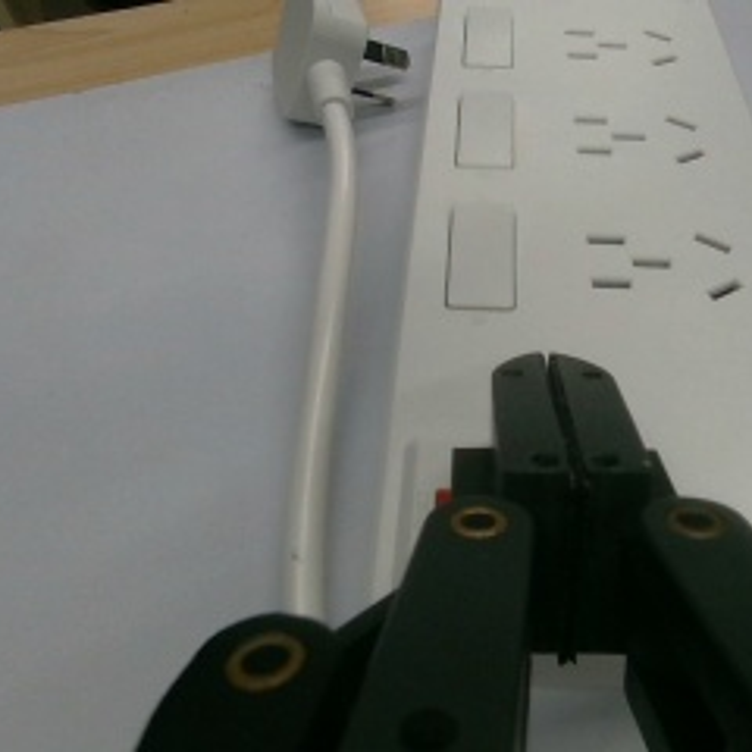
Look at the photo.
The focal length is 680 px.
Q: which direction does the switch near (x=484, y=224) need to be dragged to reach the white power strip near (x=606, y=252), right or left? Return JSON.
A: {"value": "right"}
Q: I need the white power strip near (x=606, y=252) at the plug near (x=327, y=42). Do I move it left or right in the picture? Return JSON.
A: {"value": "left"}
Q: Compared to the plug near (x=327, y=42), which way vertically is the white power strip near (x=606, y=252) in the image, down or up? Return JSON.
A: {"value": "down"}
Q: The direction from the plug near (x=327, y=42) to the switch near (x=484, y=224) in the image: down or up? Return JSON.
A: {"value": "down"}
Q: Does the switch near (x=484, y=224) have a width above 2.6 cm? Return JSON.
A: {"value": false}
